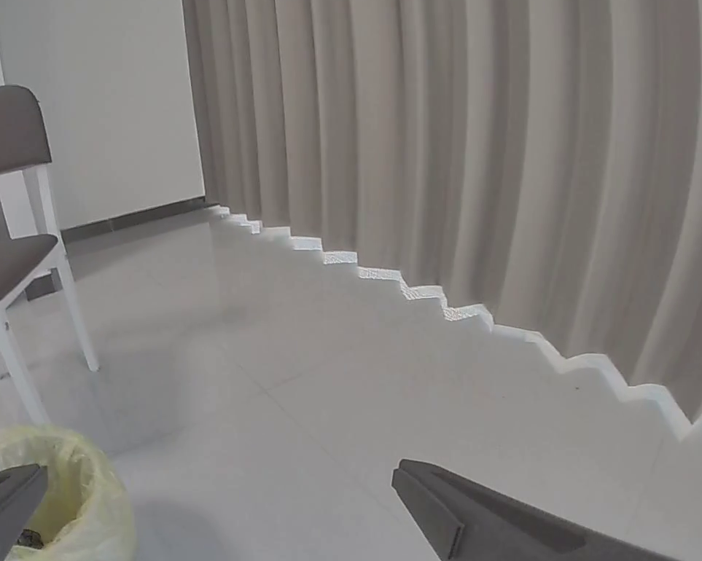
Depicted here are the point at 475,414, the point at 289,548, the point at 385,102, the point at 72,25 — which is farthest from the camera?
the point at 72,25

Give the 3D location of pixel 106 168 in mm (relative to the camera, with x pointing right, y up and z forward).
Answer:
(-1438, 707, 1918)

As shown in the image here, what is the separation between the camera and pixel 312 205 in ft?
5.88

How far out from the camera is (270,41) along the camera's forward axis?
5.205 ft

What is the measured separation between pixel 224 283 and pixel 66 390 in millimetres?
748

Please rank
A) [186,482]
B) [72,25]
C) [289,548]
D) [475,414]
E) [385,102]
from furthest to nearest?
[72,25] → [385,102] → [475,414] → [186,482] → [289,548]

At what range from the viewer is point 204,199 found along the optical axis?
97.23 inches

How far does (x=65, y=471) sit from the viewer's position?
401 mm

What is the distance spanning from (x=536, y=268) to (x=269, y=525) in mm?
949

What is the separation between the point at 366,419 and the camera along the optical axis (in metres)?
0.85

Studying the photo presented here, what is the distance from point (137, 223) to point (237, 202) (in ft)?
2.29

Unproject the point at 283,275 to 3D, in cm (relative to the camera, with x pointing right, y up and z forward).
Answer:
(-26.6, 1.9, 152.2)

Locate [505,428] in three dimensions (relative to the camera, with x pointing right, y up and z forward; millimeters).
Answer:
(361, -322, 842)

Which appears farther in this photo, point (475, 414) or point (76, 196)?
point (76, 196)

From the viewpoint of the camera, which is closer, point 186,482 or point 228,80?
point 186,482

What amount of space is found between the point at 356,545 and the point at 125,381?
0.71m

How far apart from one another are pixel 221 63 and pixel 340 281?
1.40 m

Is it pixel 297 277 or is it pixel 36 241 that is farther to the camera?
pixel 297 277

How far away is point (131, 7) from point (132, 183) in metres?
1.13

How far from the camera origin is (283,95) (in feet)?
5.24

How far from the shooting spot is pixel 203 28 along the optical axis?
186.5 cm

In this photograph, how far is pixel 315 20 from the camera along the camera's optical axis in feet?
4.29

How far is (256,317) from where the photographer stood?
1.22 metres
